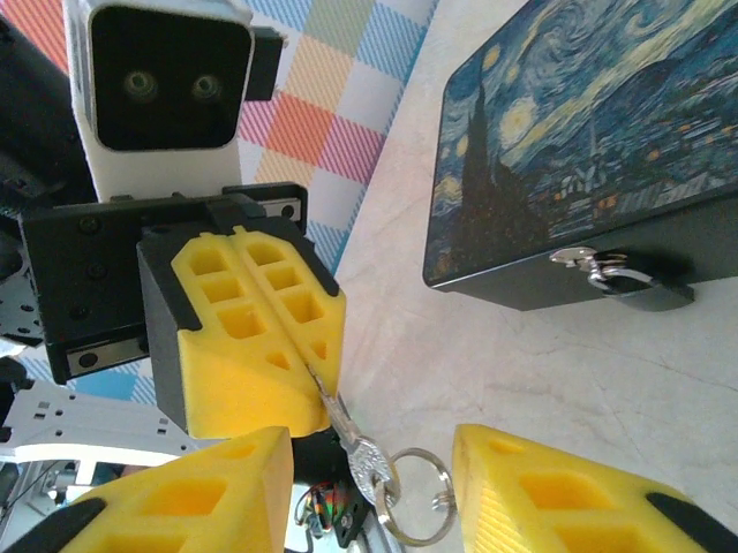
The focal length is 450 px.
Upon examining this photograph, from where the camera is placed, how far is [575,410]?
0.280 meters

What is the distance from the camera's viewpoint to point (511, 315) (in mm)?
353

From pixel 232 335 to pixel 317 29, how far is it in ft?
2.185

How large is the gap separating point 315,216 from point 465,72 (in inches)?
18.01

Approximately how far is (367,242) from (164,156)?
0.521 metres

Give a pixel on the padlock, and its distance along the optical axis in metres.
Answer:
(624, 281), 0.227 metres

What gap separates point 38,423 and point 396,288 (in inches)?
14.83

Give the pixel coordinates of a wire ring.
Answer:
(414, 507)

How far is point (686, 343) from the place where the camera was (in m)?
0.231

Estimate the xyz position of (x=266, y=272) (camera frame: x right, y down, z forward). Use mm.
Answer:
(-29, -2, 134)

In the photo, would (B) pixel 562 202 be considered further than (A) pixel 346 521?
No

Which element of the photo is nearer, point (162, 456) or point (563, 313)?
point (563, 313)

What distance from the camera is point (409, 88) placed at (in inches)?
25.83

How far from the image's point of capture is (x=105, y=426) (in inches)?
16.96

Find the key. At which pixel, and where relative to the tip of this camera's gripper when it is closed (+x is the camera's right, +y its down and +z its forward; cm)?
[341, 425], offset (-0.7, 0.0, 1.6)

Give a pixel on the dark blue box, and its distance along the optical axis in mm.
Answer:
[554, 127], 236 mm

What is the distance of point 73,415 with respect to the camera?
42.3 cm

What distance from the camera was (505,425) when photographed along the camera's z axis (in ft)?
1.079

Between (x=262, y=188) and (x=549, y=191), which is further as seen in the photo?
(x=549, y=191)

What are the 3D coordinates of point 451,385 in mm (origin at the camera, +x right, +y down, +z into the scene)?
(77, 94, 397)

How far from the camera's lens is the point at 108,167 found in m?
0.135
